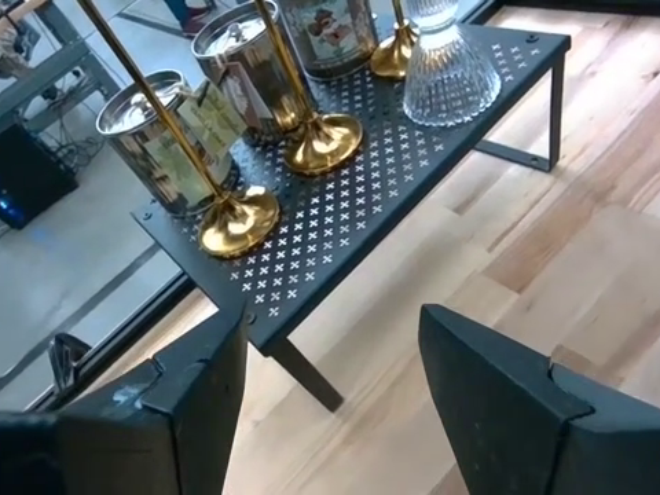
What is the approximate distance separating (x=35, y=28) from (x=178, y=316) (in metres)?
3.34

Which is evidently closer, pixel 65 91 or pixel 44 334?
pixel 44 334

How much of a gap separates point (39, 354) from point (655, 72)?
2.24 m

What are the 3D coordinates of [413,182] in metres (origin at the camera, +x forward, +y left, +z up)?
(0.308, -0.055, 0.044)

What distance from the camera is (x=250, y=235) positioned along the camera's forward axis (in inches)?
12.46

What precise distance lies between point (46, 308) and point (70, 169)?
107.0 centimetres

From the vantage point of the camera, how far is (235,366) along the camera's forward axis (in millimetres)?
90

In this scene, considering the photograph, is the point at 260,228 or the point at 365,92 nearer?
the point at 260,228

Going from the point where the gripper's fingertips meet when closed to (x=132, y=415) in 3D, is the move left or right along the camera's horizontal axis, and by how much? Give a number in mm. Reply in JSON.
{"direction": "left", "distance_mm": 26}

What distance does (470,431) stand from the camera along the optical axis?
8.1cm

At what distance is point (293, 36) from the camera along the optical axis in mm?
400

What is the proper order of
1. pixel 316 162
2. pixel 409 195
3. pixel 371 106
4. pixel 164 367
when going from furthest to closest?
pixel 371 106 > pixel 316 162 > pixel 409 195 > pixel 164 367

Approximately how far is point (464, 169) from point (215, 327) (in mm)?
446

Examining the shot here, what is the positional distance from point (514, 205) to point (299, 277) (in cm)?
25.3

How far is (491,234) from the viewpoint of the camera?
1.405ft

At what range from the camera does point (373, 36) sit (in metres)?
0.41

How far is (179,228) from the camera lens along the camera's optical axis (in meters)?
0.36

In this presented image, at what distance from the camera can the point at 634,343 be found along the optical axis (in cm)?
33.4

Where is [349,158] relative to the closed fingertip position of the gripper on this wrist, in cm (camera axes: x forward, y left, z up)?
(23.4, -1.4, 8.8)

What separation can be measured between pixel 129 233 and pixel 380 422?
6.992ft

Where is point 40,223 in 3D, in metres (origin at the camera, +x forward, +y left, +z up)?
(2.567, 1.773, 0.148)

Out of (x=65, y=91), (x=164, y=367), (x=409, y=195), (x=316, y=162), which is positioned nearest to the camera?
(x=164, y=367)

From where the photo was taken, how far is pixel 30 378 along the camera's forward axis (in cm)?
178.7

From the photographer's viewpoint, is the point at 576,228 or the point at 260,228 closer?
the point at 260,228

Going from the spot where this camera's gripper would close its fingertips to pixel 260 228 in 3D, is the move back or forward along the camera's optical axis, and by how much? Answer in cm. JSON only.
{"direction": "forward", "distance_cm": 21.0}

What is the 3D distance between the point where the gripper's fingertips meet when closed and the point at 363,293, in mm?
326

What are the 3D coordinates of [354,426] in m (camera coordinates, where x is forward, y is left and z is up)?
(0.359, -0.019, -0.144)
